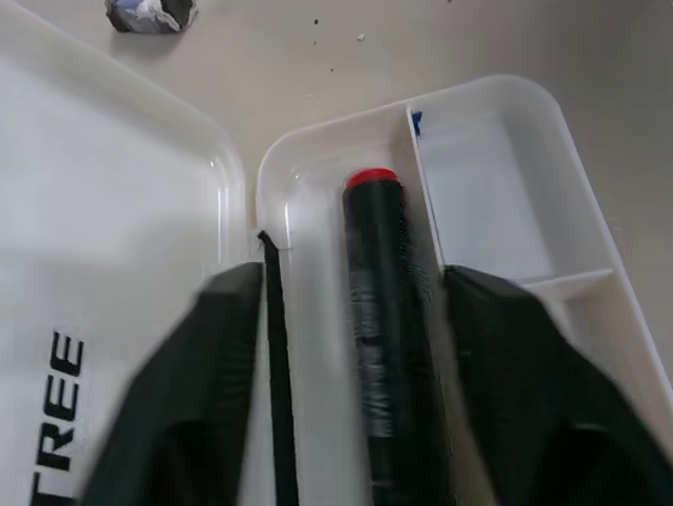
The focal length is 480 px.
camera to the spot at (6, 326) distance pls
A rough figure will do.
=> About 101 millimetres.
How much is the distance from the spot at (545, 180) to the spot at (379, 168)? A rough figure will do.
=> About 49 millimetres.
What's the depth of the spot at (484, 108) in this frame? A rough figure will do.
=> About 159 millimetres.
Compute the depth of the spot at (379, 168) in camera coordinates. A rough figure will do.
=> About 149 millimetres.
